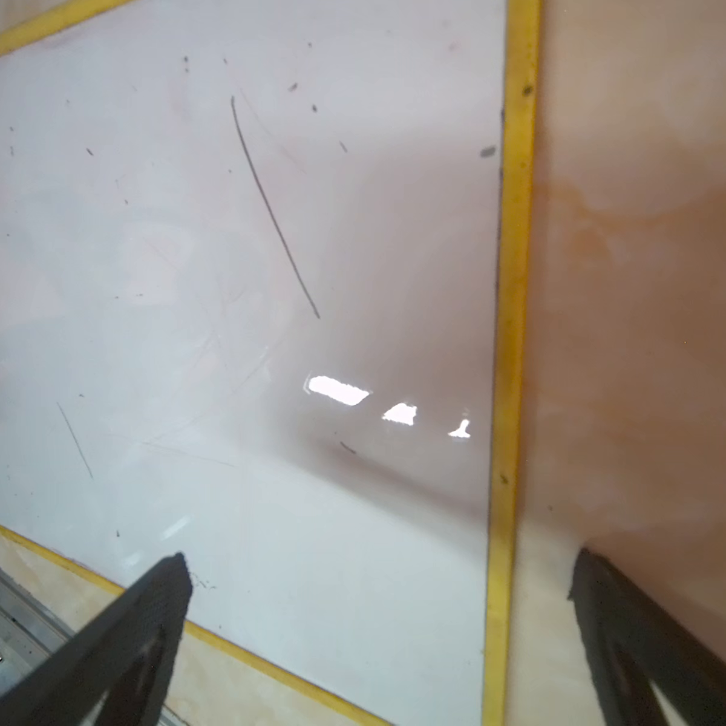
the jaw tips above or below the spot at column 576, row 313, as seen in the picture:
below
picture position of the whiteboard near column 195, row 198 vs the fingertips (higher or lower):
higher
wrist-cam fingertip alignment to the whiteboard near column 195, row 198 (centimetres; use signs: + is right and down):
[-5.3, -7.3]
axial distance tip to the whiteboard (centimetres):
6.2
